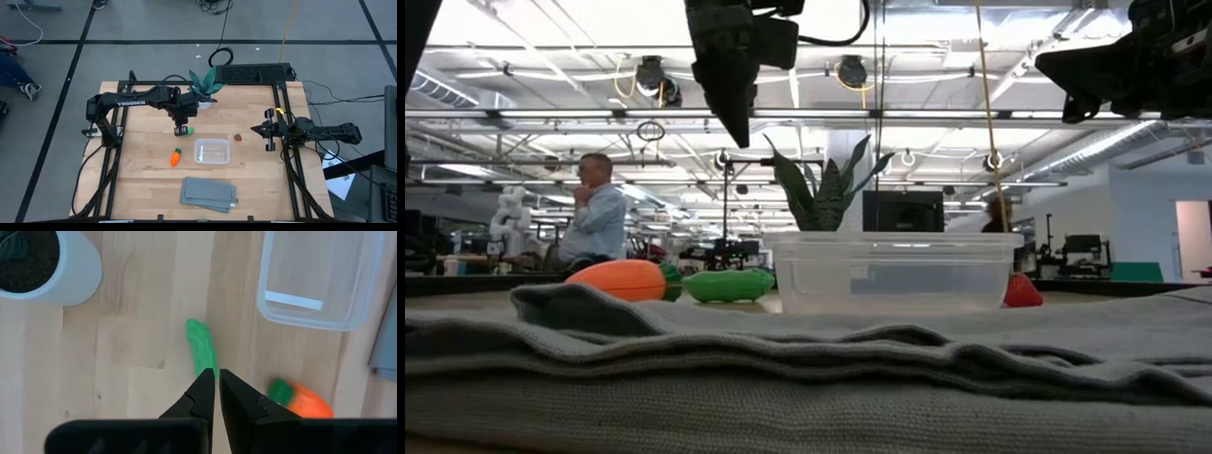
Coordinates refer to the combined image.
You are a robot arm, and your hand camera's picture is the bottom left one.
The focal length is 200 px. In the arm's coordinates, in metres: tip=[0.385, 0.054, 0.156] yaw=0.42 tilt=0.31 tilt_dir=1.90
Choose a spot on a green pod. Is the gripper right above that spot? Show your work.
Green pod: pixel (201, 350)
Going straight down, the gripper lands at: (205, 354)
Error right in the picture ≈ -0.004 m
Error up in the picture ≈ 0.005 m
Picture right, in the arm's axes = (cos(yaw), sin(yaw)) = (cos(0.42), sin(0.42)) = (0.913, 0.408)
Picture up, in the arm's axes = (-sin(yaw), cos(yaw)) = (-0.408, 0.913)
Move = error right × picture right + error up × picture up = -0.004 × (0.913, 0.408) + 0.005 × (-0.408, 0.913) = (-0.006, 0.003) m
New position = tip + move = (0.385, 0.054) + (-0.006, 0.003) = (0.379, 0.057) m
Length of the move = √((-0.006)² + 0.003²) = 0.007 m
Lined up (within 0.02 m)? 0.007 < 0.02, so yes
